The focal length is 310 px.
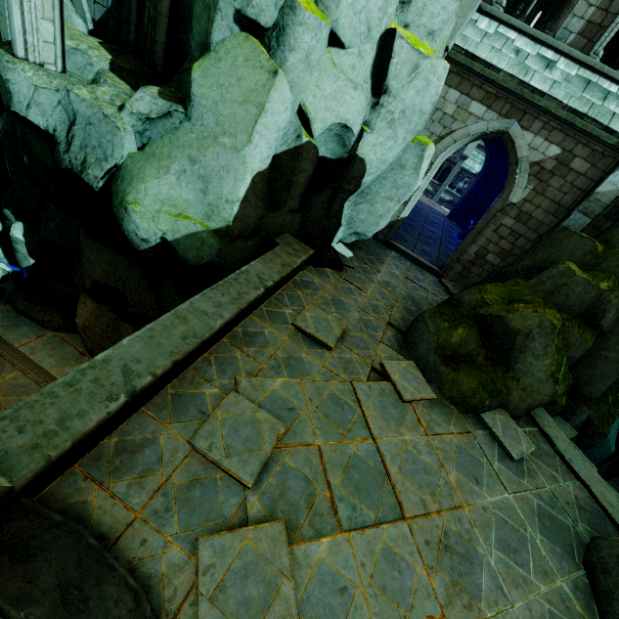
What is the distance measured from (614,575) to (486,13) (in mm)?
13939

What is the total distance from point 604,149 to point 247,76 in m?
10.6

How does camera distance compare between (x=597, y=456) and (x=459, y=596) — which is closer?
(x=459, y=596)

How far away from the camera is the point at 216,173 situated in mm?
6460

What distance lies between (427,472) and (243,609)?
3.48 m

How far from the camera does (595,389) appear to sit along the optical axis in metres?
9.10

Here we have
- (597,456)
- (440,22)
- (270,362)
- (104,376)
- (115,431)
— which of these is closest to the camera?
(104,376)

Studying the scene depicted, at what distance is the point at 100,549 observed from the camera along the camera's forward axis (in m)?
3.10

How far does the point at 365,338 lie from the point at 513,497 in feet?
13.6

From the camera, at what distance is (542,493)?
6.21 metres

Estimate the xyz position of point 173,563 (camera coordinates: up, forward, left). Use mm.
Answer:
(-2686, 3295, 1435)

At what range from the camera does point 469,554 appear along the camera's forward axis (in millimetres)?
4644

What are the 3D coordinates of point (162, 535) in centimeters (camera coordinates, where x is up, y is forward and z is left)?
(-249, 344, 162)

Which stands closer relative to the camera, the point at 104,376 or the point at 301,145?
the point at 104,376

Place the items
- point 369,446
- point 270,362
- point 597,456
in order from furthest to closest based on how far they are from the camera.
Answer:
point 597,456, point 270,362, point 369,446

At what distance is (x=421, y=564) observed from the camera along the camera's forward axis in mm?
4268

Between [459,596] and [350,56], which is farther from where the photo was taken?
[350,56]

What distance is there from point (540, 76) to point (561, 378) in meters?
8.75

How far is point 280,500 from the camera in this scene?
4.18m

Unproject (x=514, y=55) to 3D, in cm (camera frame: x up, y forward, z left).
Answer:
(759, 937, -613)

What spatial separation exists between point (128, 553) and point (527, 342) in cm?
833

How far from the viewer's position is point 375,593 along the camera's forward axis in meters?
3.80

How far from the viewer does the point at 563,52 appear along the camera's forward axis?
9239mm
